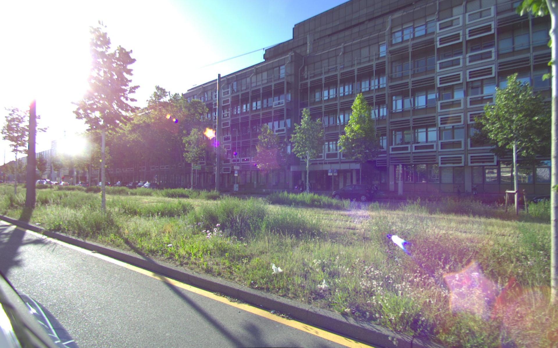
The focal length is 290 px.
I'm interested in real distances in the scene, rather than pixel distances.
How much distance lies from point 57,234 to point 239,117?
43531 millimetres

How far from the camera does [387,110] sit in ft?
109

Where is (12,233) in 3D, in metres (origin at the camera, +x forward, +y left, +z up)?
(8.08, 7.29, -1.65)

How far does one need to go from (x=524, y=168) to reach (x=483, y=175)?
3121 millimetres

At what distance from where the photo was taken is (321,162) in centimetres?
4183

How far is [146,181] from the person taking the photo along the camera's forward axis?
262ft

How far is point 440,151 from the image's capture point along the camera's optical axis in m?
30.6

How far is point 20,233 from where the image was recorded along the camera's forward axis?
26.3 feet

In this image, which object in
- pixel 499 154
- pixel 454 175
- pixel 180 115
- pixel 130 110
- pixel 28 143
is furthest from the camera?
pixel 180 115

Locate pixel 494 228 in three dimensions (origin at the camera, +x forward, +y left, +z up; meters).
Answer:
(7.79, -5.91, -1.47)

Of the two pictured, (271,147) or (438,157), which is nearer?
(438,157)

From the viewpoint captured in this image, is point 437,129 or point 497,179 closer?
point 497,179

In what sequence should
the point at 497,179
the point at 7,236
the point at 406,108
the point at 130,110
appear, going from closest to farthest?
1. the point at 7,236
2. the point at 130,110
3. the point at 497,179
4. the point at 406,108

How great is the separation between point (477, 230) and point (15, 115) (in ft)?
73.1

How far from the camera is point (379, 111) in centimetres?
3778

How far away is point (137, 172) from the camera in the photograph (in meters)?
67.7

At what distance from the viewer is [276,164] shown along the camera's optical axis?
36589 mm

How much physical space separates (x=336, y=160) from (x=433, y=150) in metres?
12.6

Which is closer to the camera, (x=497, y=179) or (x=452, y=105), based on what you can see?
(x=497, y=179)

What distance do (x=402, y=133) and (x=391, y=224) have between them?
27851 mm

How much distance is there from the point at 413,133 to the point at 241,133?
27444mm

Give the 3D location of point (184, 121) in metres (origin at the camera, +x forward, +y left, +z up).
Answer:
(47.59, 14.76, 8.23)

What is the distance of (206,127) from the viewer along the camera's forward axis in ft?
171
